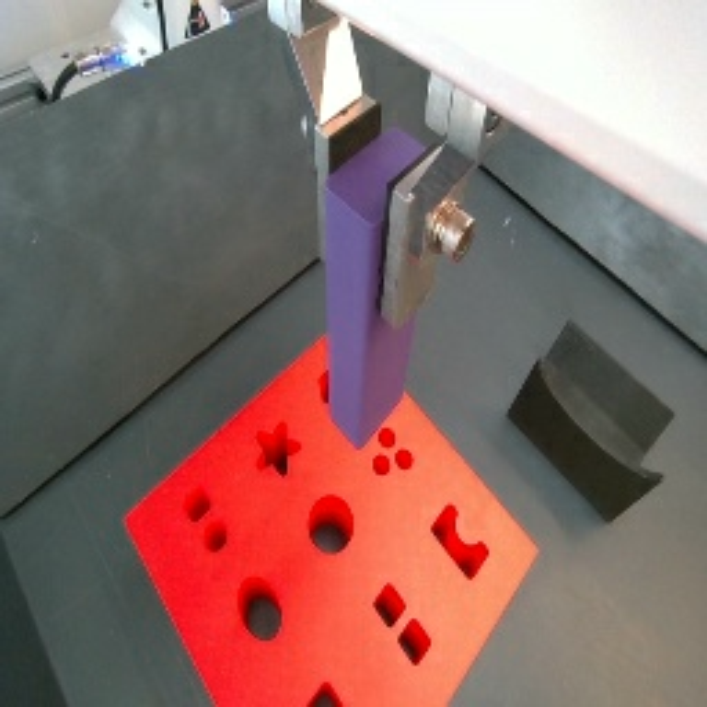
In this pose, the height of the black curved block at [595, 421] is six centimetres.
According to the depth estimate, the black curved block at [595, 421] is forty-five centimetres from the camera.
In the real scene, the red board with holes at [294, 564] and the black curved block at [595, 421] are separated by thirty-three centimetres, point to point.
